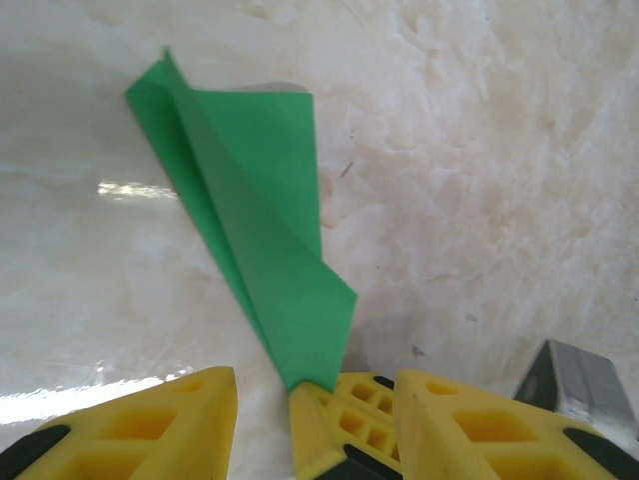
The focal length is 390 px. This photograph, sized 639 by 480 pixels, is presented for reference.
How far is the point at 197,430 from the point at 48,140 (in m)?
0.108

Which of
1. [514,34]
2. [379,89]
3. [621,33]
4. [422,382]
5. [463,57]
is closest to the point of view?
[422,382]

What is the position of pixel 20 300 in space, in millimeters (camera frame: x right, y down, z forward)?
(-96, 19, 127)

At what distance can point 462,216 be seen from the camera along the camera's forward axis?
245 mm

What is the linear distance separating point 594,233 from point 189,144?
36.6 centimetres

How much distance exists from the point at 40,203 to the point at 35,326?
41 mm

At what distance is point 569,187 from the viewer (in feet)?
1.030

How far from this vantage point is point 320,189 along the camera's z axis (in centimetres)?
18.4

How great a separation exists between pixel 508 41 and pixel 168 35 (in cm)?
20.9

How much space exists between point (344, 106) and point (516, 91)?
14.2cm

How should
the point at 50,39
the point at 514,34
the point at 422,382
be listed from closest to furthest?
the point at 422,382, the point at 50,39, the point at 514,34

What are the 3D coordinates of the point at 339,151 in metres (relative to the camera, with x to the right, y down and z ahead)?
(0.013, -0.043, 0.186)

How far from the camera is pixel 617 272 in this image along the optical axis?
0.396 metres

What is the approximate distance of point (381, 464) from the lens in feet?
0.474

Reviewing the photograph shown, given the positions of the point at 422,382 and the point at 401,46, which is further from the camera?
the point at 401,46

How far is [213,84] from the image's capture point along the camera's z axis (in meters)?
0.148

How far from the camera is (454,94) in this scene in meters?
0.223

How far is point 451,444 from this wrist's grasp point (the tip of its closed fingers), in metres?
0.040

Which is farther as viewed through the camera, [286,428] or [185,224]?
[286,428]

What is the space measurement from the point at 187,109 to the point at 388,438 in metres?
0.147

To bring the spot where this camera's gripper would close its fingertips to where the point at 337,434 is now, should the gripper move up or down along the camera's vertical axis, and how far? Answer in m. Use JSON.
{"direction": "down", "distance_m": 0.040}

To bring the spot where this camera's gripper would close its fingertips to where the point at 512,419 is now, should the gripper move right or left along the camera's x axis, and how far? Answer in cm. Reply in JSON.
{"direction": "right", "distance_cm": 3.4}

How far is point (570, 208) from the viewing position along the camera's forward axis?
0.321m

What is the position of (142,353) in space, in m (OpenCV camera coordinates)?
(-0.066, 0.042, 0.151)

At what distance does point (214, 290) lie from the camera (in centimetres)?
16.3

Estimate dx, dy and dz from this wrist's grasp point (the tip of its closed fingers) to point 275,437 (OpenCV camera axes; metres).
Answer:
(-0.020, 0.062, 0.099)

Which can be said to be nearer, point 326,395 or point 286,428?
point 326,395
